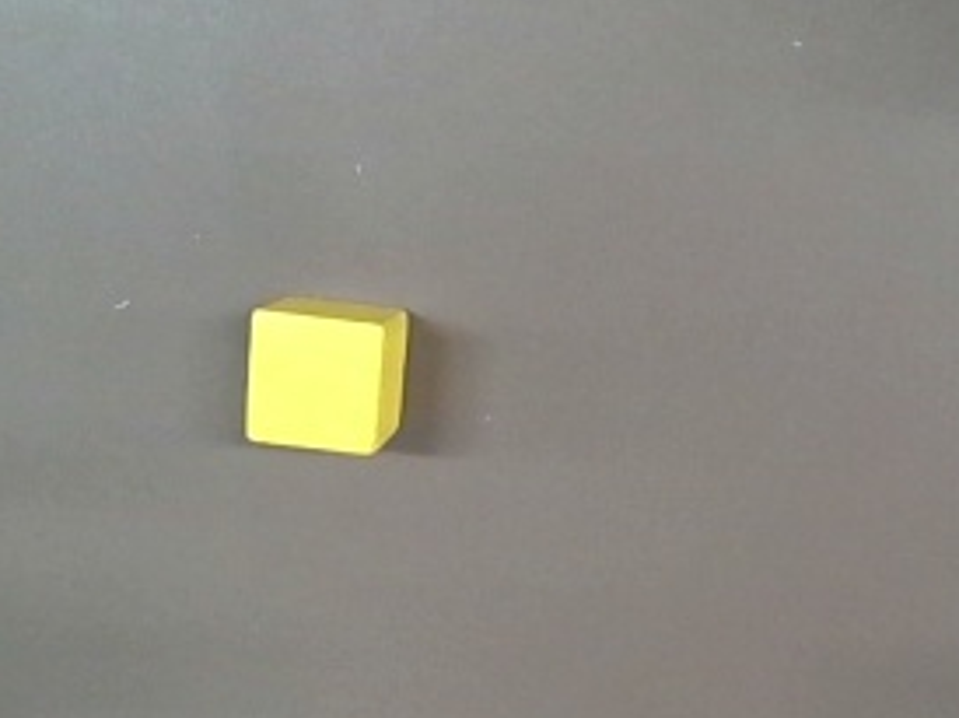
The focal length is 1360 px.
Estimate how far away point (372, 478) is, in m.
0.56
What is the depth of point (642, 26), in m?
0.51
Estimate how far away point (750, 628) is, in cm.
56.1
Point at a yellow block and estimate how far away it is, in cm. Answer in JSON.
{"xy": [327, 376], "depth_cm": 49.4}
